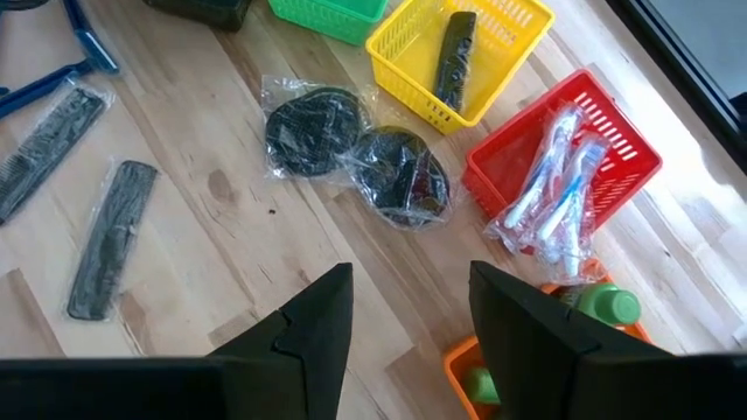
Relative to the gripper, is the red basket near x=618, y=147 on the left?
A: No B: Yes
A
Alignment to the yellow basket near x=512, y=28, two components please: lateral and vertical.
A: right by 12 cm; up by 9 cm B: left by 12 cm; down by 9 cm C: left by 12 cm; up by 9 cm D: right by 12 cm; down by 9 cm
A
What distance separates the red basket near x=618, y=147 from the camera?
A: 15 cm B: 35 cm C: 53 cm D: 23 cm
B
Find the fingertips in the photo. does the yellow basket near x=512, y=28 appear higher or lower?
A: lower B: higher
B
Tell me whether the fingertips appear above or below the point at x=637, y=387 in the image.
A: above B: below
A
